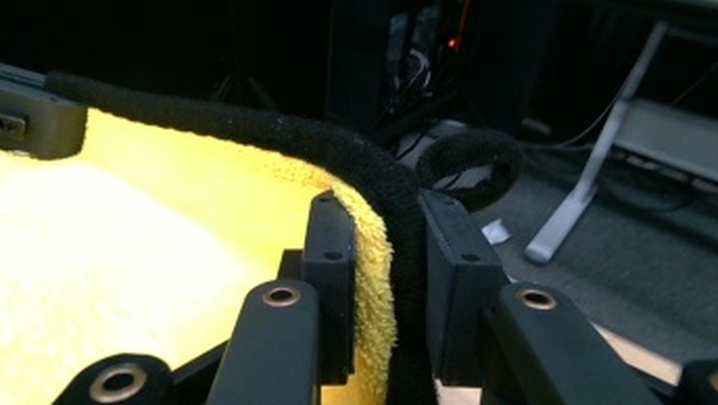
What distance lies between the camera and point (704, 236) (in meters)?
1.406

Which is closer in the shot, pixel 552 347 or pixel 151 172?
pixel 552 347

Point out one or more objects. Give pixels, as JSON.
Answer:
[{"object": "towel", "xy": [61, 266]}]

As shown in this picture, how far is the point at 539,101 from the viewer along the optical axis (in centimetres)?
182.0

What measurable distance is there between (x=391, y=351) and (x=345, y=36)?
140.6cm

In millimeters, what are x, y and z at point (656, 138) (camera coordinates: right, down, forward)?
(832, -178, 1293)

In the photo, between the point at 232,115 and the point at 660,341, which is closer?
the point at 232,115

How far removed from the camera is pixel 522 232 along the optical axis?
137.1cm

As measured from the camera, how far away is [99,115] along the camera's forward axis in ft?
0.568

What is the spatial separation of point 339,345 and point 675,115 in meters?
1.469

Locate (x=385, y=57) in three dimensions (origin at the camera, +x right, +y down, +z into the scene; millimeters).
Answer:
(79, -446, 1409)

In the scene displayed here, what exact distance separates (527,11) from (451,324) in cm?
147.4

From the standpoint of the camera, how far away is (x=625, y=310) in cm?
115.9

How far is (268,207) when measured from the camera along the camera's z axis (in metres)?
0.129

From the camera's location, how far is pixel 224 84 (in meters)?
1.446

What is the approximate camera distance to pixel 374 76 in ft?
4.708

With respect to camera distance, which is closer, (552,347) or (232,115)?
(552,347)
